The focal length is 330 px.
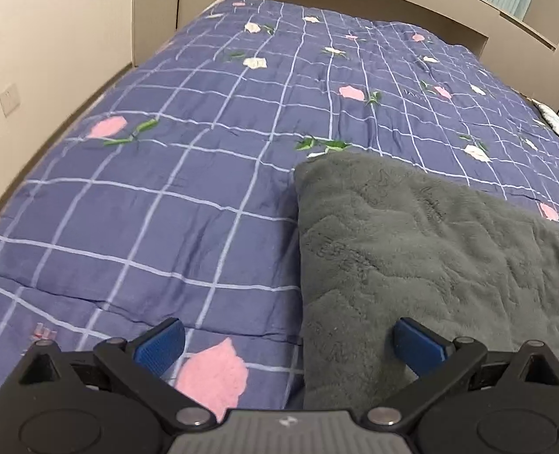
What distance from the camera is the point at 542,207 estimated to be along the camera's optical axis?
362mm

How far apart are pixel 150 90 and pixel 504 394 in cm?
44.5

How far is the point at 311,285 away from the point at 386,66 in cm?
61.6

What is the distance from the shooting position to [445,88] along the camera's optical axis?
0.621 meters

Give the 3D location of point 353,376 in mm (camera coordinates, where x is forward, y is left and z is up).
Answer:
(136, -34, -68)

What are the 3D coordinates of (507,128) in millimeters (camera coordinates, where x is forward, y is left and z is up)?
(533, -468, 210)

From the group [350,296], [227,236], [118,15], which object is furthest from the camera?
[118,15]

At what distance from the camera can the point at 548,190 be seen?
406mm

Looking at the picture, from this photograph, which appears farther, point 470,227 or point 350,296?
point 470,227

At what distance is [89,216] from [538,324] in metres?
0.344

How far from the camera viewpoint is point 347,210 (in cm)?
19.4

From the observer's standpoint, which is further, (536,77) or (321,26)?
(536,77)

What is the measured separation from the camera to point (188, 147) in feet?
0.987

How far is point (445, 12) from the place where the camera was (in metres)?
1.220

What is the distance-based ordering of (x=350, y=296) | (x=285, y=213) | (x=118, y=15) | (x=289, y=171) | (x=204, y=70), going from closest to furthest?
(x=350, y=296), (x=285, y=213), (x=289, y=171), (x=204, y=70), (x=118, y=15)

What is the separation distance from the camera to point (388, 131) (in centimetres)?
40.6

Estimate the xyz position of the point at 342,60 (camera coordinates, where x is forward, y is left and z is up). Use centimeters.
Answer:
(57.1, -12.0, 32.6)

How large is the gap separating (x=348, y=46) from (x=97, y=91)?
121.7cm

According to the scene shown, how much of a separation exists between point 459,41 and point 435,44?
85.3cm

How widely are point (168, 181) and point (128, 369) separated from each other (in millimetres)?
211

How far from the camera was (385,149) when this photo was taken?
372 mm

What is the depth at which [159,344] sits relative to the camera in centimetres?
11.0

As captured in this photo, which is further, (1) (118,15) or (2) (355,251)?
(1) (118,15)
